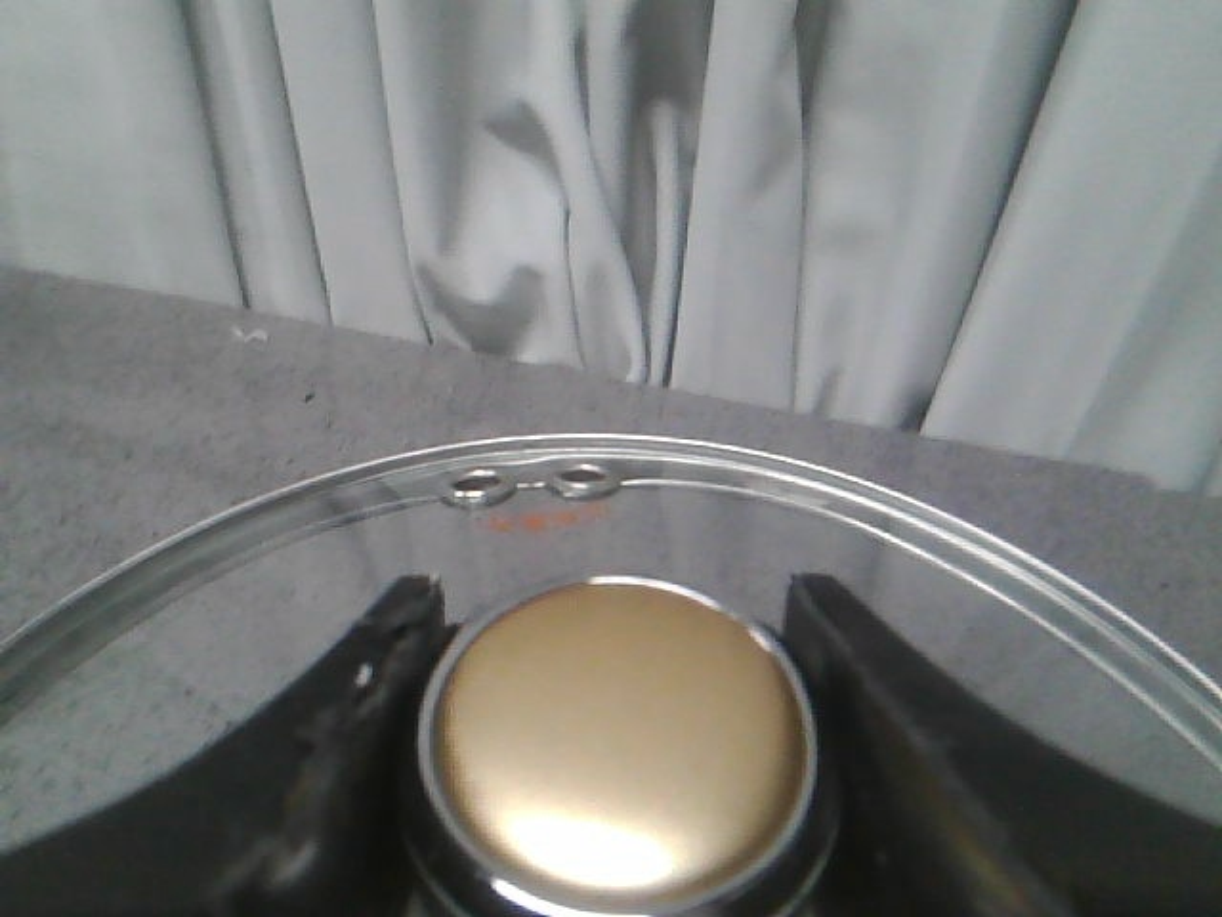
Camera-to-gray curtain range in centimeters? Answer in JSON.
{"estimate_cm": 51.1}
